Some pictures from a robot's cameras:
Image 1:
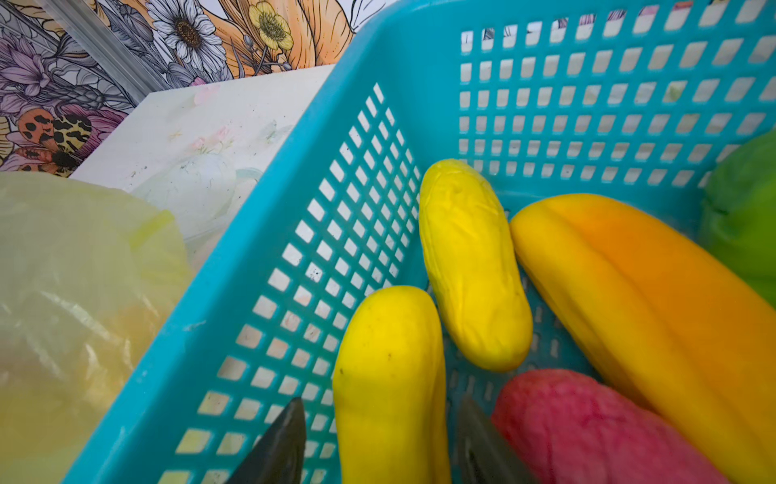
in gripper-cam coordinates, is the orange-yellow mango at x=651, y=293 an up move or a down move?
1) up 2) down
1
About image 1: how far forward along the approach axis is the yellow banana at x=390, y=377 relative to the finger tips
0.4 in
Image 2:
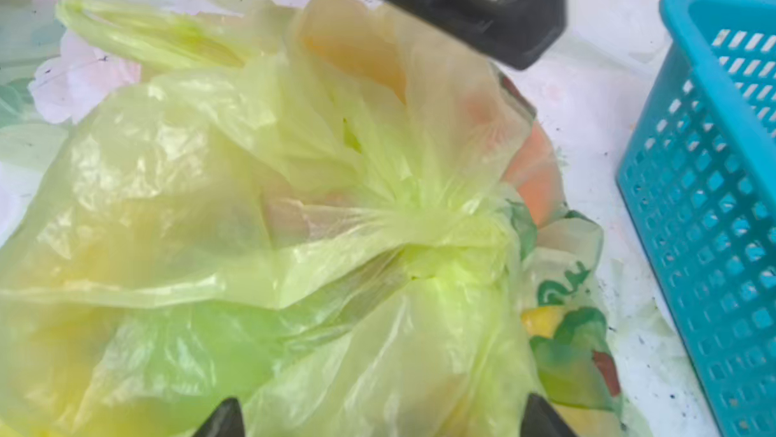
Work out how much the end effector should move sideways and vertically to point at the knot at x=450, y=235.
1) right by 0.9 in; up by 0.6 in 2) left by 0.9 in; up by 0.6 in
1
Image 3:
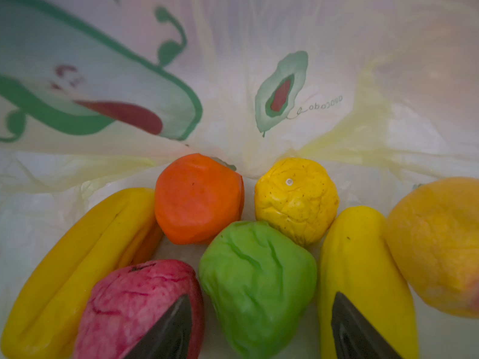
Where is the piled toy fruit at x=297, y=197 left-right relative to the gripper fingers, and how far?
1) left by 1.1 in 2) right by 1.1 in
2
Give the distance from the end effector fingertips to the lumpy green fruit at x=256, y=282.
0.7 in
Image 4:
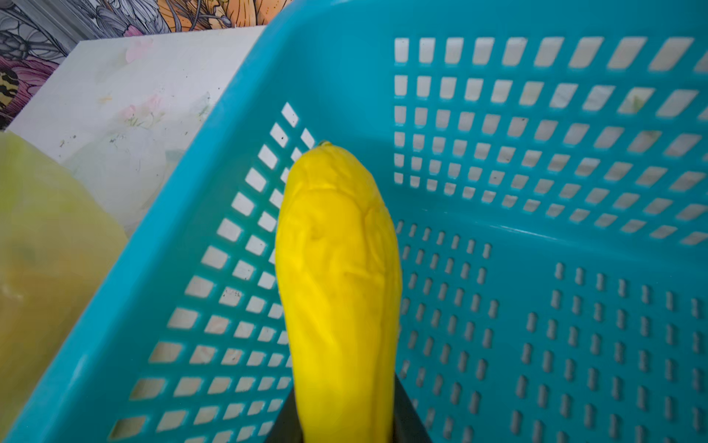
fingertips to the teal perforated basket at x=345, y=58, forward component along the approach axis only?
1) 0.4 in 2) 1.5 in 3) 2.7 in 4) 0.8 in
3
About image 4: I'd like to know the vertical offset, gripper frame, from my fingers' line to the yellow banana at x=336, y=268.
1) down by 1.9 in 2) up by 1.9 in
2
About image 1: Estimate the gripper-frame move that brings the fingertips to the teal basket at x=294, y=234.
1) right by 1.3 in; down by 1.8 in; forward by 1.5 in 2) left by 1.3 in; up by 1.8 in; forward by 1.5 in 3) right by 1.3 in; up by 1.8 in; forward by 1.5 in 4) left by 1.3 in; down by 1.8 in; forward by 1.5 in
2
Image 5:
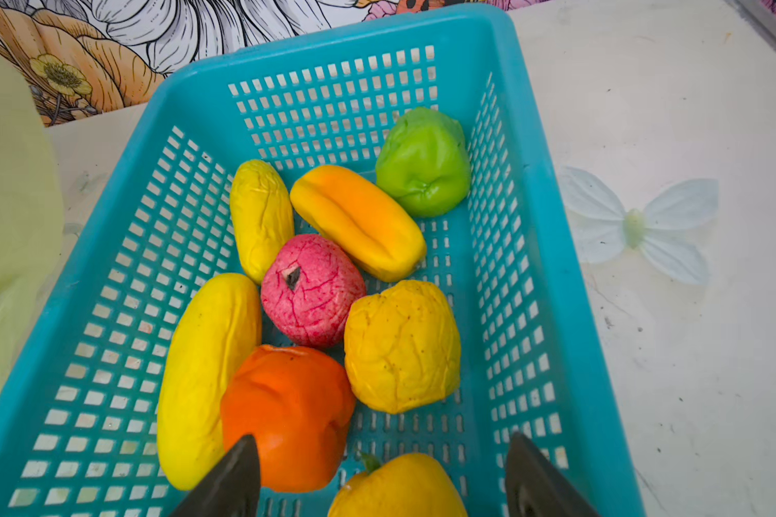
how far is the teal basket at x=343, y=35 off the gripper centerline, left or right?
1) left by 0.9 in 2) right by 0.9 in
1
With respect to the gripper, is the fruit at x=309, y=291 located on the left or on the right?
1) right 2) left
2
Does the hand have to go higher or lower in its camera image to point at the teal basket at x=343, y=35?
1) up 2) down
1
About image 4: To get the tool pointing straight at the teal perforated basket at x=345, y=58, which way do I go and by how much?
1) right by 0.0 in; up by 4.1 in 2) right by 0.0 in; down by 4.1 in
1
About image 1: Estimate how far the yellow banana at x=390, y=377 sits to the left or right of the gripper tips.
Right by 0.2 in
